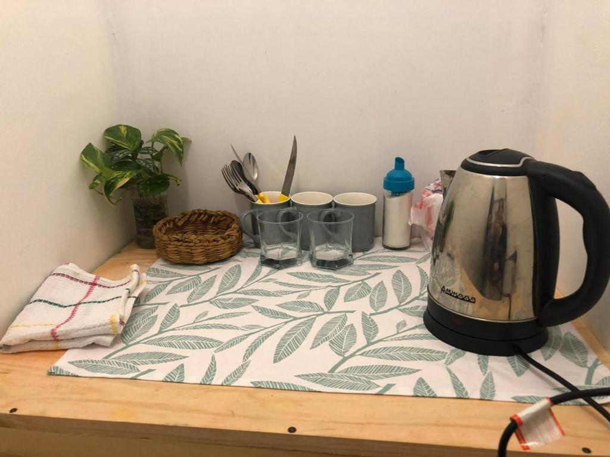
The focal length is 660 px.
For the log: distance between the black kettle lid at [498, 162] and the gray ceramic mug at [360, 218], in metres? Answer in a sentence.
=> The straight-line distance between the black kettle lid at [498, 162] and the gray ceramic mug at [360, 218] is 0.357 m.
Work out how long the plant pot at [147, 215] is. Give it in metres. Answer in a sentence.
=> At its longest, the plant pot at [147, 215] measures roughly 0.102 m.
What does the wicker basket at [198, 236] measure lengthwise, in metres? Answer in a sentence.
=> At its longest, the wicker basket at [198, 236] measures roughly 0.155 m.
I need the width of the plant pot at [147, 215]. Give it in metres. Answer in a sentence.
=> Edge to edge, the plant pot at [147, 215] spans 0.062 m.
In this picture, how far from the camera is the gray ceramic mug at [360, 218], in metres? Answer in a sentence.
=> Judging by eye, the gray ceramic mug at [360, 218] is 1.192 m from the camera.
